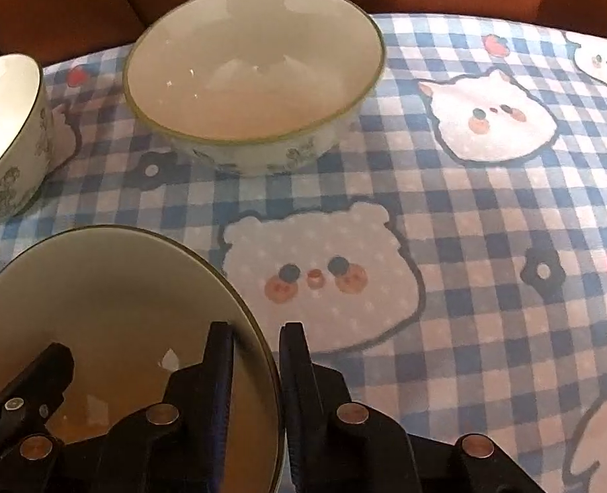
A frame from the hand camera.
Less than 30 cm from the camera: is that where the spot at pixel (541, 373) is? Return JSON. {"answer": true}
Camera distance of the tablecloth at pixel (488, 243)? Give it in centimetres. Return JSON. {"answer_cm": 20.7}
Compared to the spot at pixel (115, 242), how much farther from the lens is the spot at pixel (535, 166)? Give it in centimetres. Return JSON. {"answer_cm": 9.9}
